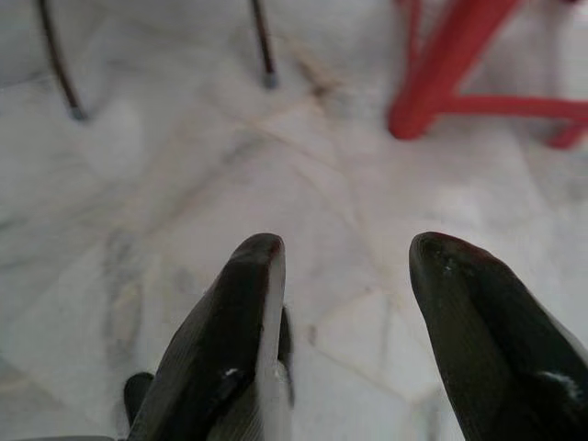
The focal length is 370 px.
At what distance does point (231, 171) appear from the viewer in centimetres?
75.7

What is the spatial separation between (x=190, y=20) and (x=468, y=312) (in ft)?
3.02

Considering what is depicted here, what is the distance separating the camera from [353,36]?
2.637ft

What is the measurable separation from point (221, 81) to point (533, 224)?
0.69m

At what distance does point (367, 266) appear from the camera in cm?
69.0

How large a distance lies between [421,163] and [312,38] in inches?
14.03

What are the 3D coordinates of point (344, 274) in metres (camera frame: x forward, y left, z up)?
(0.689, -0.097, -0.110)

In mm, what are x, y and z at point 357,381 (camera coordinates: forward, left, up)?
(654, -117, -295)

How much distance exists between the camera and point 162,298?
0.70 m

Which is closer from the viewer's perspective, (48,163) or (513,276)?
(513,276)

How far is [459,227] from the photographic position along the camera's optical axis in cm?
70.6

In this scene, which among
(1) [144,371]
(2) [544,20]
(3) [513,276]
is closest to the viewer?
(3) [513,276]

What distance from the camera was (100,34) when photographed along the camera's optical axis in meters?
0.84

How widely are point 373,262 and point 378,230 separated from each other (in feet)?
0.20

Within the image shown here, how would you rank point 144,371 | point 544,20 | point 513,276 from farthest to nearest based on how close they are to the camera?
point 544,20 → point 144,371 → point 513,276

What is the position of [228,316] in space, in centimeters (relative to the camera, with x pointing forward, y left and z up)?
(6.2, 1.1, -1.7)

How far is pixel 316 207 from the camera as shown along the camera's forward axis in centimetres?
71.5

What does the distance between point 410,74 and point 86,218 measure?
69.2cm

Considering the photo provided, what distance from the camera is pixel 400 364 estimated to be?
655 millimetres

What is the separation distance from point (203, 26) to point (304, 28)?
225 millimetres

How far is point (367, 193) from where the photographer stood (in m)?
0.72

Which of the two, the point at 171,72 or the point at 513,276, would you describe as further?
the point at 171,72

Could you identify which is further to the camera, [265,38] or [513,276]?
[265,38]
